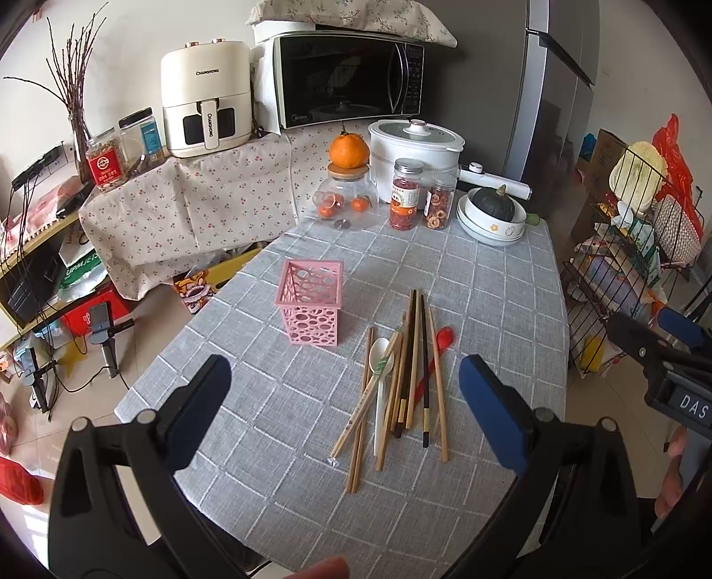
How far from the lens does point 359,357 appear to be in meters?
0.371

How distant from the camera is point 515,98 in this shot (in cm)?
56.5

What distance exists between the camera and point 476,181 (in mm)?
587

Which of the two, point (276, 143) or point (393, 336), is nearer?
point (393, 336)

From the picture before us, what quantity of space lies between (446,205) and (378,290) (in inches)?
10.09

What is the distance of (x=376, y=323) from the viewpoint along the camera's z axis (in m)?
0.411

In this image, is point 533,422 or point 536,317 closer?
point 533,422

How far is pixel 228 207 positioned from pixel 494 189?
0.653 m

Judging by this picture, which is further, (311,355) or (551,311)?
(551,311)

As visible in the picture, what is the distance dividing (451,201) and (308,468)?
55.0 centimetres

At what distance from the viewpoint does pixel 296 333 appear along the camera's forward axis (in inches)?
14.40

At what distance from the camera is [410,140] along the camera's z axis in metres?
0.508

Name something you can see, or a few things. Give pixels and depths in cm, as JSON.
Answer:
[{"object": "white spoon", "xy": [381, 378], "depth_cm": 33.5}, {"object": "pink utensil holder", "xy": [312, 307], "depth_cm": 30.7}, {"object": "chopsticks", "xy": [407, 356], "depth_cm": 36.4}, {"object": "white pot", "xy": [417, 147], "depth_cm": 50.8}, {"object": "table", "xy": [498, 285], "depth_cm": 46.5}, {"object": "red spoon", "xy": [442, 343], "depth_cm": 37.6}]

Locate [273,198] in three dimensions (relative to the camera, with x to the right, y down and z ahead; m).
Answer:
(-0.193, -0.225, 0.717)

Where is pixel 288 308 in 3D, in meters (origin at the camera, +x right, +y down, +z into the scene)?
(-0.064, 0.033, 0.314)

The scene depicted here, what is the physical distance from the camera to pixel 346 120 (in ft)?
2.241

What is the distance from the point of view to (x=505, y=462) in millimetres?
61

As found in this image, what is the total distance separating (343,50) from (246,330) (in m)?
0.664
